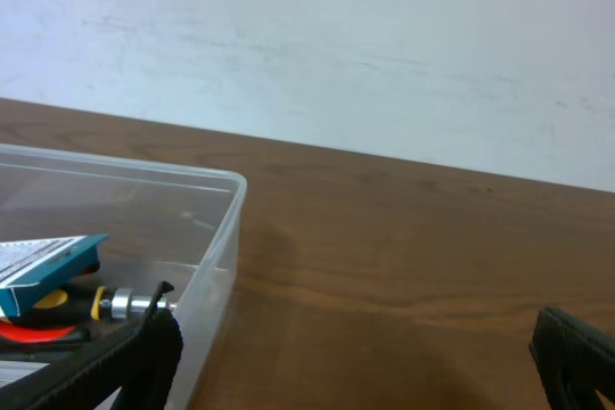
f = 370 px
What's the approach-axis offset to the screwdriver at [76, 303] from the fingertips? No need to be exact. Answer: 13 centimetres.
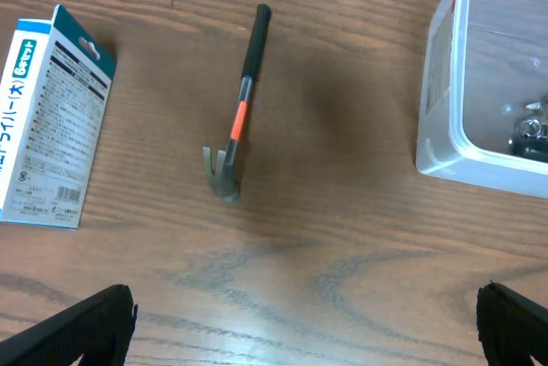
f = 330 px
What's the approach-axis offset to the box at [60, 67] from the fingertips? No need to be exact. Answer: 17 centimetres.
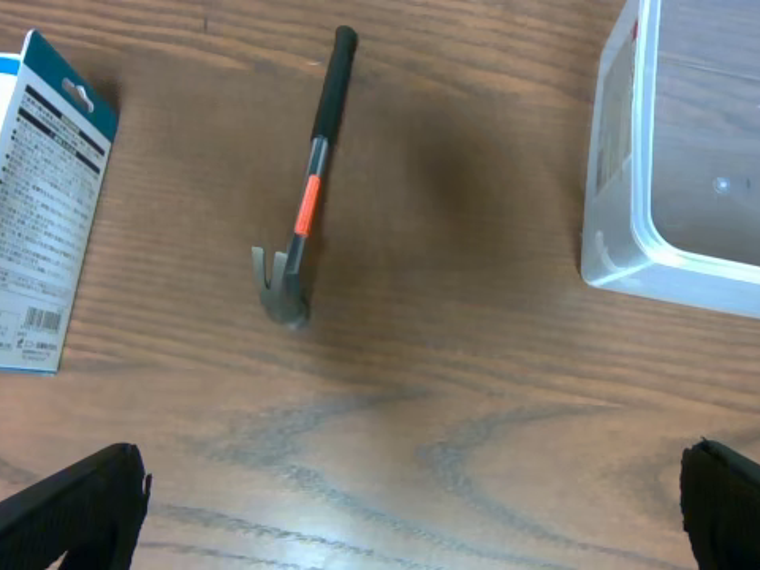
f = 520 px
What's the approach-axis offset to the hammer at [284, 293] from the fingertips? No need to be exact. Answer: 16 centimetres.
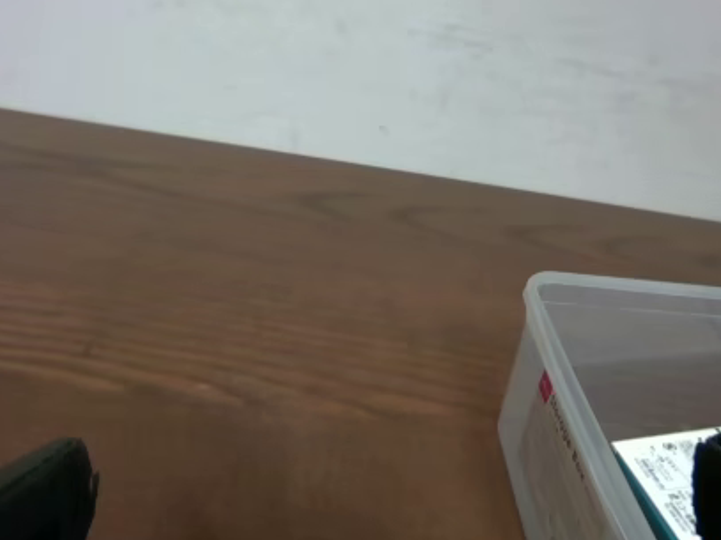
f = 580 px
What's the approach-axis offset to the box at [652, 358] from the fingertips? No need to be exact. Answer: 20 centimetres.
